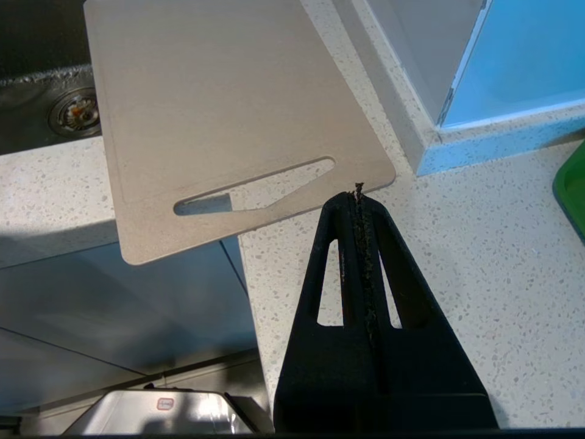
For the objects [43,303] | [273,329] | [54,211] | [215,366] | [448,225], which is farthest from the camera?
[215,366]

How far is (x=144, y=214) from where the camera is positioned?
355 mm

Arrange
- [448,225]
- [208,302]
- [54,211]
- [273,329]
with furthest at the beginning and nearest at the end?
1. [208,302]
2. [54,211]
3. [448,225]
4. [273,329]

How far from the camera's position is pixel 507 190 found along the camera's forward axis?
0.347 meters

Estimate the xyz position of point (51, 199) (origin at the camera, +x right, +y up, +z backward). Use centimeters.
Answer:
(-22.1, 1.9, -37.2)

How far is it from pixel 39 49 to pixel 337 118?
64.3 cm

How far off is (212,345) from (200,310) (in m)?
0.308

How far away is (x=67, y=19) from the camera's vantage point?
2.273 feet

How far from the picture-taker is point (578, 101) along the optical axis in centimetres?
33.4

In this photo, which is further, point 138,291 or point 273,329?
point 138,291

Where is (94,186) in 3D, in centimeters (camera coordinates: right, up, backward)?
(-18.4, 3.1, -37.6)

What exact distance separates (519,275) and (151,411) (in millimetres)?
837

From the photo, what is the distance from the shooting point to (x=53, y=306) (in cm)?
52.7

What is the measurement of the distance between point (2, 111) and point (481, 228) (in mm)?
829

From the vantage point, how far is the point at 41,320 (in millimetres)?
559

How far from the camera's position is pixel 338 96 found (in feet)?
1.324

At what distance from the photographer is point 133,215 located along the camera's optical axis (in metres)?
0.355

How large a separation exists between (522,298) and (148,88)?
1.349 feet

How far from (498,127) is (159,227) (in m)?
0.308

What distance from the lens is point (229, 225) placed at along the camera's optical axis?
13.48 inches

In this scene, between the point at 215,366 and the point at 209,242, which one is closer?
the point at 209,242

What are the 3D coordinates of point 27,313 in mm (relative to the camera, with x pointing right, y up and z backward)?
(-345, -122, -528)

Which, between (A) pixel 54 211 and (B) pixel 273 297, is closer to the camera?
(B) pixel 273 297
